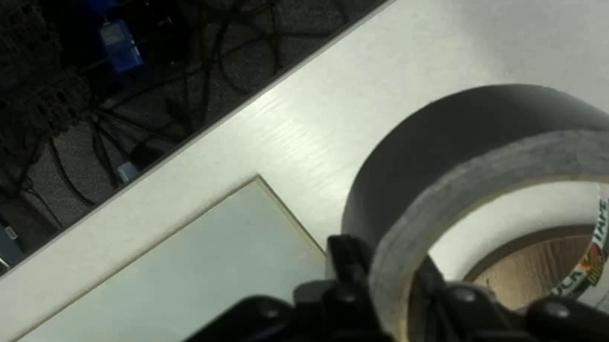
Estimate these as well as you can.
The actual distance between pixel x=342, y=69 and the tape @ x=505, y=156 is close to 23.3 centimetres.
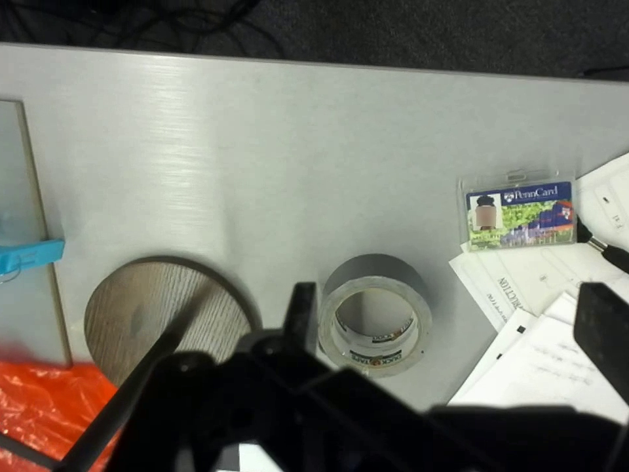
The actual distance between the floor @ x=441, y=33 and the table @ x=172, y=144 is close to 91.3 centimetres.
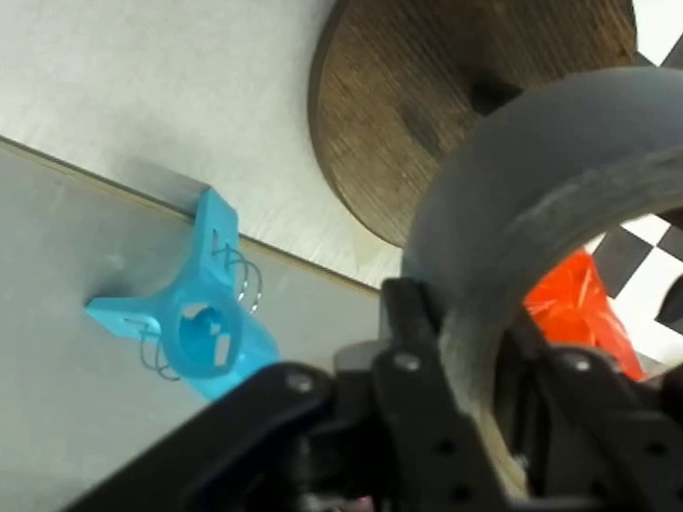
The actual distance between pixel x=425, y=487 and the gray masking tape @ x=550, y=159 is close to 6.9 centimetres.
